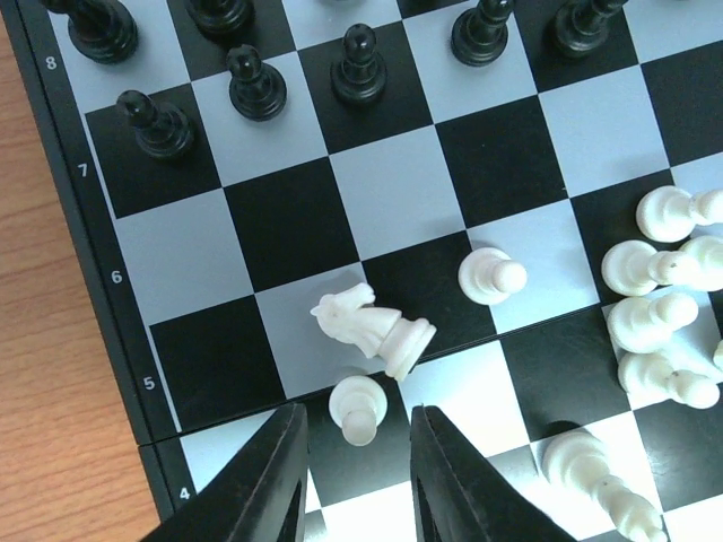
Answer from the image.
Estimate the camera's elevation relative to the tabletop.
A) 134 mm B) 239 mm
A) 134 mm

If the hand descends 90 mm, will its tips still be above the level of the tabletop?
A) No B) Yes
A) No

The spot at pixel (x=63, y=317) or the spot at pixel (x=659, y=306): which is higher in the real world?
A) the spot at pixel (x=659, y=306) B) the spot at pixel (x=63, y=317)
A) the spot at pixel (x=659, y=306)

